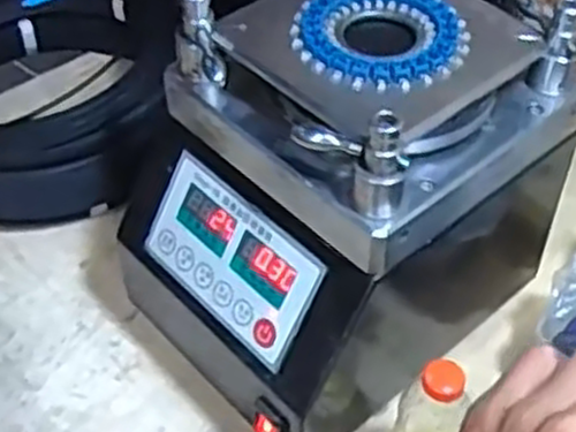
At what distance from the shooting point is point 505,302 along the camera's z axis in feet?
2.578

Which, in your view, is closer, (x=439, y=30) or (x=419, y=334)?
(x=439, y=30)

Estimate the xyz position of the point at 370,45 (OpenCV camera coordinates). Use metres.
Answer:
(0.056, -0.117, 0.596)

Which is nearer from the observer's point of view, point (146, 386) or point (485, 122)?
point (485, 122)

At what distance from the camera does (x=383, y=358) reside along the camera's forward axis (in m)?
0.723

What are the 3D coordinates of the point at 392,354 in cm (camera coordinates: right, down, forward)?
(8.7, 11.5, 73.1)

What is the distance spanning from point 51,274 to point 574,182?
20.61 inches

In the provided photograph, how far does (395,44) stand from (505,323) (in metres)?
0.292

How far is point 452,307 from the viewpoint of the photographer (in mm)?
796

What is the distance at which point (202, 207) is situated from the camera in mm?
637

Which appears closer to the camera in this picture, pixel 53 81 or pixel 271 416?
pixel 271 416

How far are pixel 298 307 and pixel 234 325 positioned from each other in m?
0.059

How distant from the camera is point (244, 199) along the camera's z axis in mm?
606

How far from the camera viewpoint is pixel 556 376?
0.371 m

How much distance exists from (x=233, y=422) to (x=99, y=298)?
17.5cm

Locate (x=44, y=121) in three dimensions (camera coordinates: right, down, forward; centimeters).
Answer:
(-21.4, -8.3, 77.7)

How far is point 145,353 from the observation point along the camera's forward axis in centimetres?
74.3

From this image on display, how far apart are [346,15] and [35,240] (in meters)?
0.401

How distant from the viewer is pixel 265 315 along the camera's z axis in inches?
23.62

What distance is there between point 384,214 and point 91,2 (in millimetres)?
617

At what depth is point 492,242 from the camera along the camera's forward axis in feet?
2.589

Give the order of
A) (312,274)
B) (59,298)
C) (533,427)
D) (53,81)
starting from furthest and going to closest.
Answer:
(53,81), (59,298), (312,274), (533,427)

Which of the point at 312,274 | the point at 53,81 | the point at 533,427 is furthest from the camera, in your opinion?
the point at 53,81
